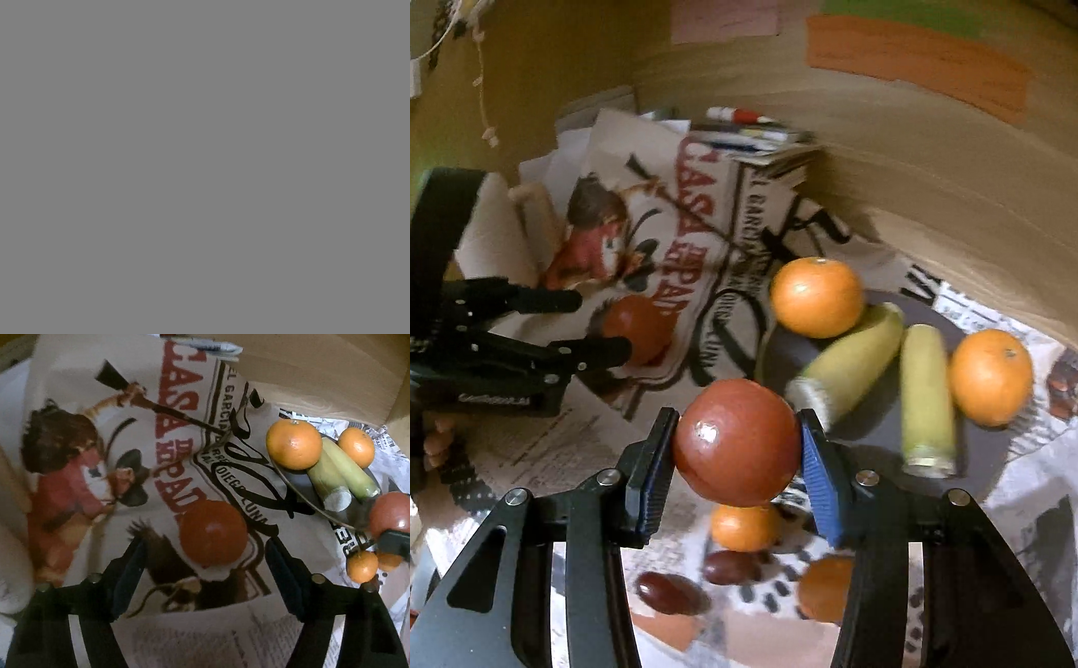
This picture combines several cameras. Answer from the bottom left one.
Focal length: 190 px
Q: Work out whether the surface at <252, 438> or the surface at <254, 549> is the more distant one.
A: surface at <252, 438>
Q: Work out whether the surface at <237, 647> or the illustrated poster near <143, 437> is the more distant one.
A: illustrated poster near <143, 437>
Q: Work out whether the surface at <103, 408> or the surface at <225, 635> is the more distant one.
A: surface at <103, 408>
Q: Tell me the distance from the camera to the surface at <158, 544>. (Unit: centimeters) Number only.
A: 14.6
Q: Can you tell how far the surface at <113, 491> is from the camera? (Unit: centimeters) Number only.
A: 16.0
Q: How far is the illustrated poster near <143, 437> to the surface at <225, 635>? (Unit: centimeters) Number only.
A: 17.5
Q: In the actual world, the surface at <254, 549> is how far from the surface at <252, 438>? (Unit: centimeters) Number only.
A: 17.0
